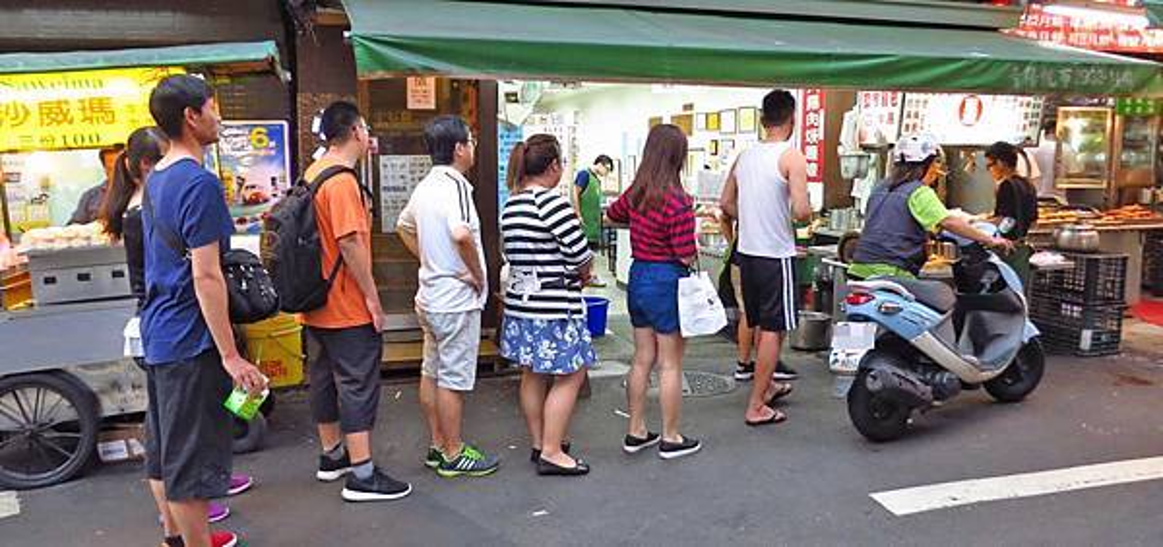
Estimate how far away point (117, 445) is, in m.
4.918
